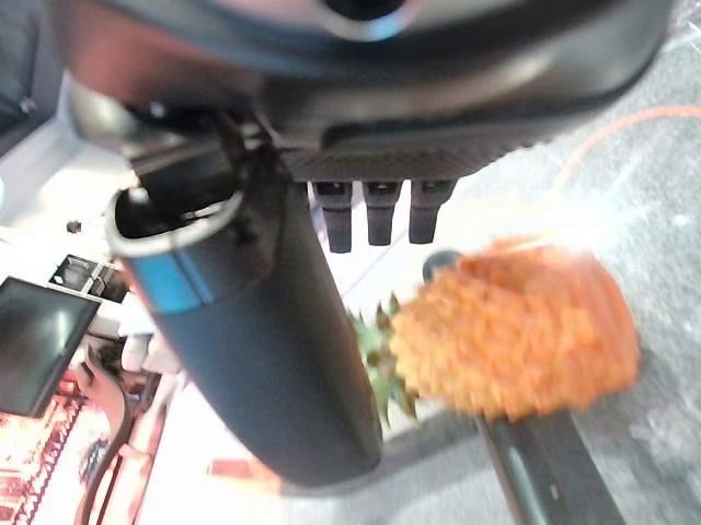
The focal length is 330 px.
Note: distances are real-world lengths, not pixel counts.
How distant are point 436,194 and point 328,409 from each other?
0.266 feet

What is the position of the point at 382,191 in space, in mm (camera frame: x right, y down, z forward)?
(12, -29, 118)

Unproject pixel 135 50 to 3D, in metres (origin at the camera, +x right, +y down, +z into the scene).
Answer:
(-0.025, -0.026, 0.039)

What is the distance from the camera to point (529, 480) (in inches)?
6.32

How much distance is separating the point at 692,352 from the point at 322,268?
178mm

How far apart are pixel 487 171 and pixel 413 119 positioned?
0.263m

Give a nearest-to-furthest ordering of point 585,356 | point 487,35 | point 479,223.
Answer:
point 487,35 → point 585,356 → point 479,223

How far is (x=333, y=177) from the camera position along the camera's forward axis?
78 mm

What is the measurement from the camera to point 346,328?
2.89 inches

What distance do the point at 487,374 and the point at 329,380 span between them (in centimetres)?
9.2

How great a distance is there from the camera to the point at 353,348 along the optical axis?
77 mm

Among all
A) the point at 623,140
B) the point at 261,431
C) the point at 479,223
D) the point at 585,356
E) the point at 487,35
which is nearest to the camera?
the point at 487,35

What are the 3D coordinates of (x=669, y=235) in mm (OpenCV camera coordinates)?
(160, -18, 164)

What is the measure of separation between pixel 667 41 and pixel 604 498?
25.6cm

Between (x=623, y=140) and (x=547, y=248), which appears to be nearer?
(x=547, y=248)

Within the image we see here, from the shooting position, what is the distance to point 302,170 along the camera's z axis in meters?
0.070

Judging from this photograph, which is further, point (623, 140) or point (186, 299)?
point (623, 140)

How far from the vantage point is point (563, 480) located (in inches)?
6.29

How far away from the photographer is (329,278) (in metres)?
0.066

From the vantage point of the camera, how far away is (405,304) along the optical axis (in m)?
0.166

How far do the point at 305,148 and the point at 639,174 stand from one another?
0.215m

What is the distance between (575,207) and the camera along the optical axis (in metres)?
0.209

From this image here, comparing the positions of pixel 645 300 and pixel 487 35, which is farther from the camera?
pixel 645 300
